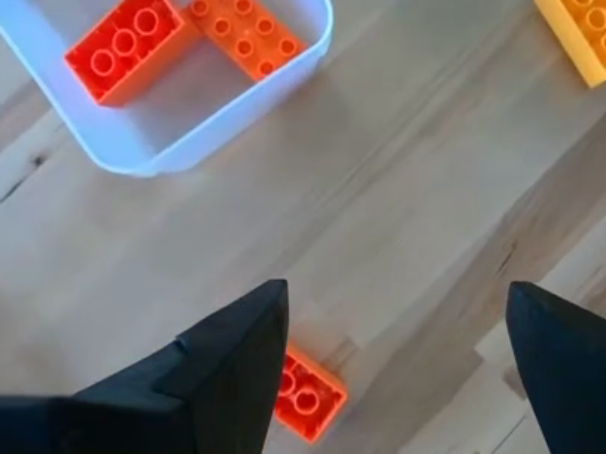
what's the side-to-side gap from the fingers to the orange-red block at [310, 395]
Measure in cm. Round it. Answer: 4 cm left
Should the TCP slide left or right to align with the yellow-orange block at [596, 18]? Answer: Right
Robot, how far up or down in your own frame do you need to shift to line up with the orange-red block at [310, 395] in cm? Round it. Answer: 12 cm down
